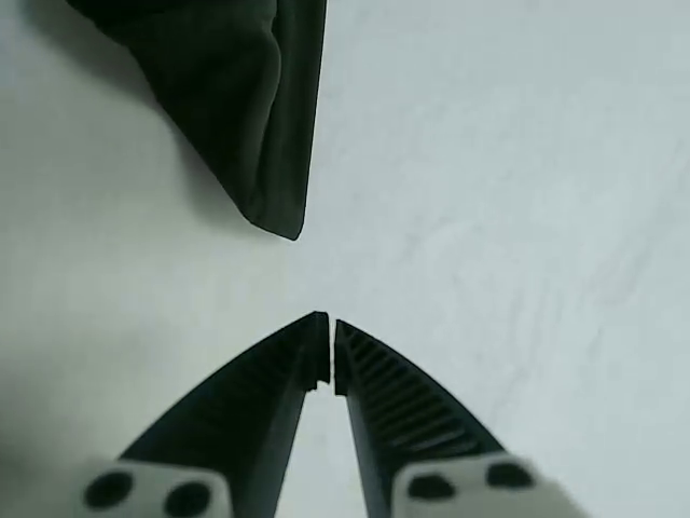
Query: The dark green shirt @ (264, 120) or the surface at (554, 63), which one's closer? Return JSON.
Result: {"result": "dark green shirt @ (264, 120)"}
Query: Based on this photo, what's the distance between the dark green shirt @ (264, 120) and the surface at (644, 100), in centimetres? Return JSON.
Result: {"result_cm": 16.3}
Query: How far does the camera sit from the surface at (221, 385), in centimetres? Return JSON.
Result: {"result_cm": 10.1}
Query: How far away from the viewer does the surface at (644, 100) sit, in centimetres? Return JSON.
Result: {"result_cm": 21.1}
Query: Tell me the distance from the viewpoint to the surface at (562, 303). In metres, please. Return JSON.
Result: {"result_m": 0.208}
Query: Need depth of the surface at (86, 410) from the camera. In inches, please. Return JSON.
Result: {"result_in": 6.9}
